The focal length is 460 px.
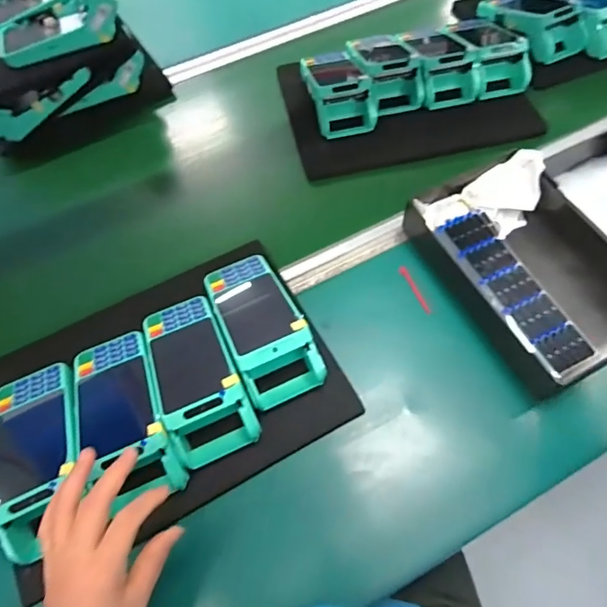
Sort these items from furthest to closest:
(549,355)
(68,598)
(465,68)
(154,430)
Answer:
(465,68)
(549,355)
(154,430)
(68,598)

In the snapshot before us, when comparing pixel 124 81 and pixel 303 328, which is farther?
pixel 124 81

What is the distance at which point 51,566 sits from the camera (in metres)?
0.32

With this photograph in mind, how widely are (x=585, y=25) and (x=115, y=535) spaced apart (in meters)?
0.87

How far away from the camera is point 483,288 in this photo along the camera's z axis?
19.37 inches

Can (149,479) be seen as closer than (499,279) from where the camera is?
Yes

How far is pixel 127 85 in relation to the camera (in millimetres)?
695

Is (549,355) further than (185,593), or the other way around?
(549,355)

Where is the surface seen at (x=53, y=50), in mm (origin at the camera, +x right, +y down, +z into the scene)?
(-336, -339, 616)

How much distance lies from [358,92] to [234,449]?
487mm

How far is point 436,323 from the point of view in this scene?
510 millimetres

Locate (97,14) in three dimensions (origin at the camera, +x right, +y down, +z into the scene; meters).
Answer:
(-0.269, -0.376, 0.598)

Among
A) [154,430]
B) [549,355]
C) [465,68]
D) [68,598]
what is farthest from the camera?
[465,68]

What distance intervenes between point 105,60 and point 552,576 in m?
1.05

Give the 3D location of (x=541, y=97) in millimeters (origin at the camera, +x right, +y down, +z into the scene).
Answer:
(362, -314, 698)

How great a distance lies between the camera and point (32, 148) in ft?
2.33

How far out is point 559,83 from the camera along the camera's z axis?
700mm

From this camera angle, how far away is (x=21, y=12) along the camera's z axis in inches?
25.62

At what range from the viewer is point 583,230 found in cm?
52.6

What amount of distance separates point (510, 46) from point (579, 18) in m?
0.14

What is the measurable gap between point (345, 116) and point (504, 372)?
39.6 cm

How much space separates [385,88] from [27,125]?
50.8 centimetres

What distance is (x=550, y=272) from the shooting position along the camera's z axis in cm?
54.6
